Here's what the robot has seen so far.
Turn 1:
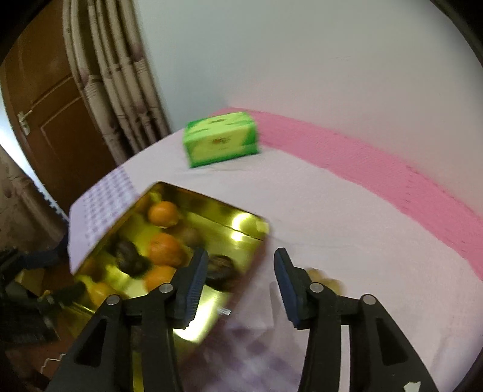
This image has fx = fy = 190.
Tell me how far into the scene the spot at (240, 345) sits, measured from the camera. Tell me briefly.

Maybe 135 mm.

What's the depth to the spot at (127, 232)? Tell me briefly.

Roughly 220 mm.

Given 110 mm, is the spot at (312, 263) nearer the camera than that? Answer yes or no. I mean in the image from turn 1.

No.

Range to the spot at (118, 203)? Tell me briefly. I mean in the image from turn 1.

Somewhere near 304 mm.

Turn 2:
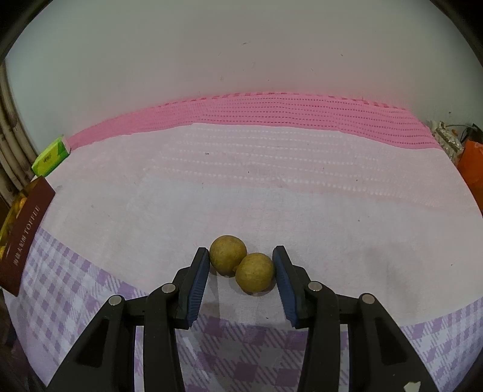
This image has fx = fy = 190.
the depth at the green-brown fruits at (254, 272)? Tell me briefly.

100 mm.

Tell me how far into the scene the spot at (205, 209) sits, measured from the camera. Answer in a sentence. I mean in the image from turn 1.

Its depth is about 223 mm.

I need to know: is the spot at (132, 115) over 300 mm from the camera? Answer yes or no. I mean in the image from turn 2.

Yes.

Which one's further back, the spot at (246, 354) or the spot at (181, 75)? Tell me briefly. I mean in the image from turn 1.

The spot at (181, 75).

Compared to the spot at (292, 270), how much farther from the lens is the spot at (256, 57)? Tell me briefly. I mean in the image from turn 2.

Around 200 mm, I think.

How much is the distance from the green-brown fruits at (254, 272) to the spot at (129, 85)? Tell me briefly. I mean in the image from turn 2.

Best guess: 547 mm.

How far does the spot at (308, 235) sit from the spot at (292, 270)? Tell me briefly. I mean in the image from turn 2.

About 53 mm, straight-line.

